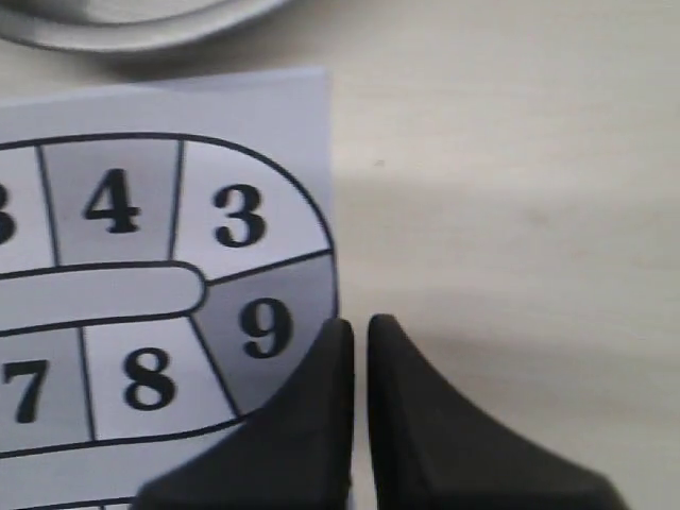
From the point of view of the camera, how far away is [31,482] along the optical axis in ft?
0.646

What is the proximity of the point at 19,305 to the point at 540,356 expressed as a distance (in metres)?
0.191

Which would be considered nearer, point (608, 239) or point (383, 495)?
point (383, 495)

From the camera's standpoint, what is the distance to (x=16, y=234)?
0.624 ft

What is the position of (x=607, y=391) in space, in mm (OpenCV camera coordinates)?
(98, 58, 194)

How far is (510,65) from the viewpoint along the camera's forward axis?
18.5 centimetres

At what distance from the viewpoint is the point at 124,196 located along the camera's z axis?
0.188 metres

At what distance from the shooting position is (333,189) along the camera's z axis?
188mm

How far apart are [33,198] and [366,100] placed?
12.4cm

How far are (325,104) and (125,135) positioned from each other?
0.234ft

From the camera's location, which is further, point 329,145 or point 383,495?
point 329,145

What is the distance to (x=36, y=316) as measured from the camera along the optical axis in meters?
0.193

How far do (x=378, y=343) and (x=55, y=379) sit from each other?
14.9cm

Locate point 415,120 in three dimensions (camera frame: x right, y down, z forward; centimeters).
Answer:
(2.8, -4.1, 18.6)

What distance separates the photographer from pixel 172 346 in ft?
0.634

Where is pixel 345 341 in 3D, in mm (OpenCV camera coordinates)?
(1, 21, 104)

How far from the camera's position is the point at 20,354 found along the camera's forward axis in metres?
0.194

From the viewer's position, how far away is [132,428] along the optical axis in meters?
0.196

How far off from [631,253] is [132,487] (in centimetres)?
20.2

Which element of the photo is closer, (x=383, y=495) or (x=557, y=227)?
(x=383, y=495)

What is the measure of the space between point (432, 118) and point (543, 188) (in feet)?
0.154
